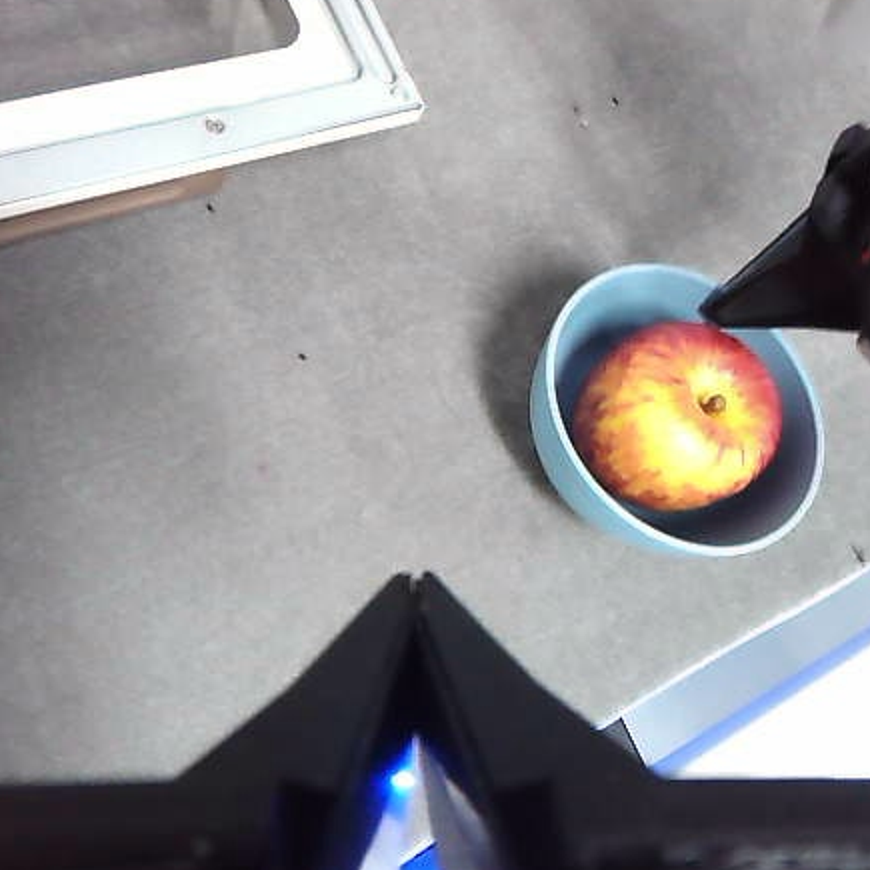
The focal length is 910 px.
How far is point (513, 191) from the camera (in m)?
0.426
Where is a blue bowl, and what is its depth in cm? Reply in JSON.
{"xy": [631, 297], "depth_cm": 36.7}
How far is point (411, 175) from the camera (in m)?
0.412
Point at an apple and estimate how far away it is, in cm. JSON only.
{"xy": [675, 429], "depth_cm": 33.3}
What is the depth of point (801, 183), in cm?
48.3
